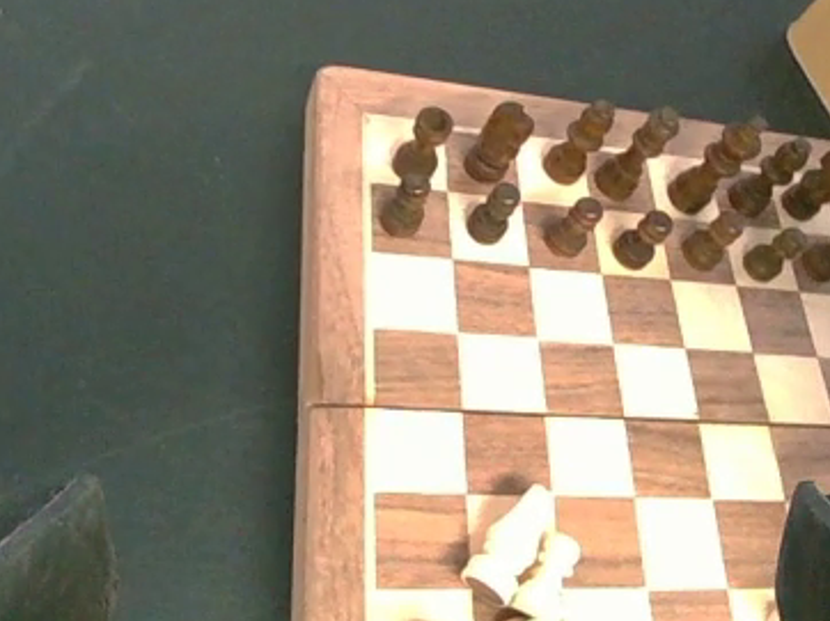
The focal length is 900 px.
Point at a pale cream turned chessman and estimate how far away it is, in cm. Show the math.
Position in the image: (510, 551)
Endpoints: (484, 589), (544, 489)
Apparent size = sqrt((544 - 484)**2 + (589 - 489)**2) = 117 px
Real size ~ 3.7 cm
Distance from the camera = focal length * real size / apparent size = 900 * 3.7 / 117 = 28.5 cm
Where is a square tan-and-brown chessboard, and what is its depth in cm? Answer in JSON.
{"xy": [672, 395], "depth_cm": 33.4}
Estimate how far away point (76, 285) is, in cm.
31.6
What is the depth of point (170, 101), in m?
0.364
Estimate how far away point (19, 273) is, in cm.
31.2
